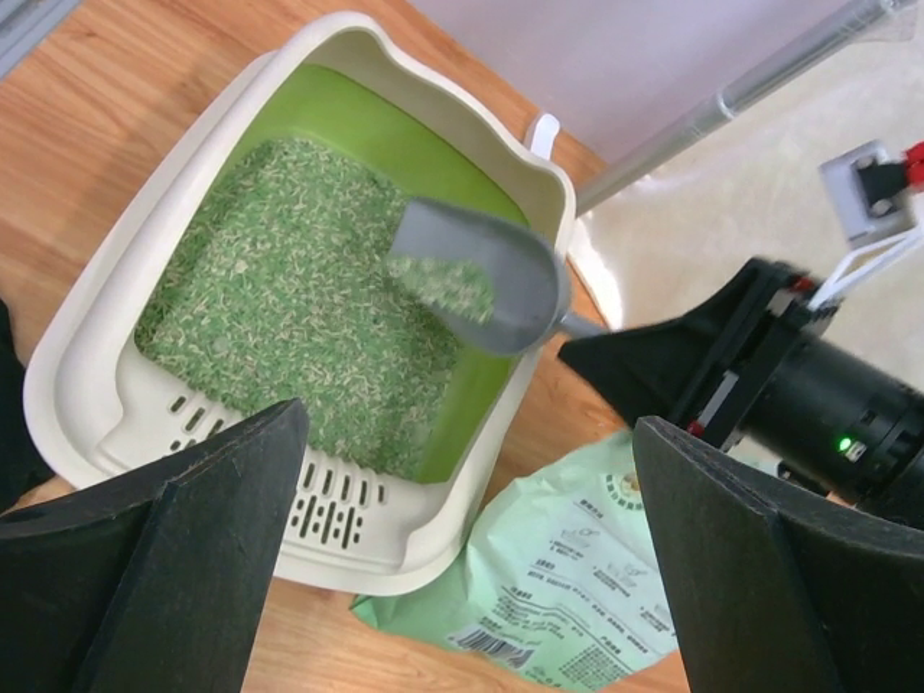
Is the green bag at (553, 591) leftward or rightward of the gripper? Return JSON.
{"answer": "right"}

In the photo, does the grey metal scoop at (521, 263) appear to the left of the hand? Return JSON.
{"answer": false}

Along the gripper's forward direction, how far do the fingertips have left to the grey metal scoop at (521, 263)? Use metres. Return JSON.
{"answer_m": 0.190}

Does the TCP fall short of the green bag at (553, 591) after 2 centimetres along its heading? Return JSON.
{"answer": true}

